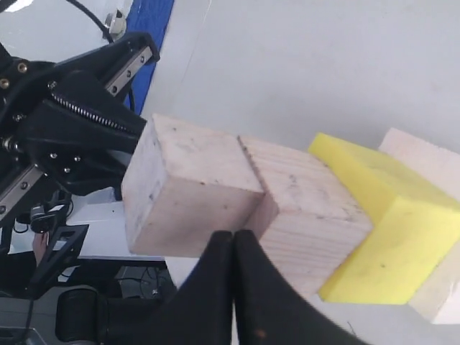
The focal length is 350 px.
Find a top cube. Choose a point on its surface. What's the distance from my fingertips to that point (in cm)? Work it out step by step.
Where the fingertips would meet: pixel (233, 257), depth ≈ 12.0 cm
Top cube: pixel (190, 188), depth ≈ 12.2 cm
Ahead = object depth - fingertip depth = 12.2 - 12.0 = 0.2 cm
Right of the fingertips ≈ -1.5 cm
Down from the fingertips ≈ -2.3 cm
Straight-line distance = sqrt(ahead^2 + right^2 + down^2) = sqrt(0.2^2 + (-1.5)^2 + (-2.3)^2) = 2.8 cm
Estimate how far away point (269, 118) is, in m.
0.489
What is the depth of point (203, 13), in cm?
80.9
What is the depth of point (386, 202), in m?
0.150
